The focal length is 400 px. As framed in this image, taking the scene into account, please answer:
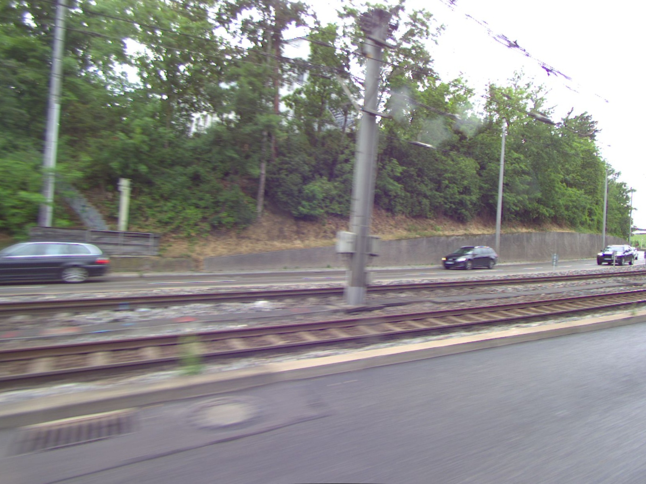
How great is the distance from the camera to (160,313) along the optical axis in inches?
316

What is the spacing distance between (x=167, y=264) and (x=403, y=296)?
1178 cm

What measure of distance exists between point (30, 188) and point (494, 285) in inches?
732

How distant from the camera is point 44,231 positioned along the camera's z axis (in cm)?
1604

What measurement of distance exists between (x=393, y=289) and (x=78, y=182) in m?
16.3

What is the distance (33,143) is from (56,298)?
16292 millimetres

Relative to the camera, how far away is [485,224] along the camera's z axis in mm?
34735

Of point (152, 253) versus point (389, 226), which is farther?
point (389, 226)

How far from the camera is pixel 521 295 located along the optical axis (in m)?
12.1

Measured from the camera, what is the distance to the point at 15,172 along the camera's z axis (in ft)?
54.3

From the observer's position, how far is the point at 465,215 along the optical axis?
3265 cm

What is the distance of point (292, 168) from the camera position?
2381 centimetres

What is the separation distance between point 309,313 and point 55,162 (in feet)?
50.5

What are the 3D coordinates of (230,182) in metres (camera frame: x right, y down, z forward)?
(-4.82, -3.00, 21.07)

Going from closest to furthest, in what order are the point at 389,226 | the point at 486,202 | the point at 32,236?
the point at 32,236 < the point at 389,226 < the point at 486,202

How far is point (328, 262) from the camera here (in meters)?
22.2

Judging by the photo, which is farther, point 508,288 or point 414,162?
point 414,162

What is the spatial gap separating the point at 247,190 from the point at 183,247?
5688 mm

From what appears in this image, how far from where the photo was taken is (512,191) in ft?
112

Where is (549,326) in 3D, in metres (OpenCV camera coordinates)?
(3.98, 1.43, 6.80)

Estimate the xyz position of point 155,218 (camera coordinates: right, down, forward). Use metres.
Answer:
(-7.99, -1.09, 19.41)

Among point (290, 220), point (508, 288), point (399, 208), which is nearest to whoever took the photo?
point (508, 288)

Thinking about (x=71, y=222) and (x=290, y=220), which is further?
(x=290, y=220)
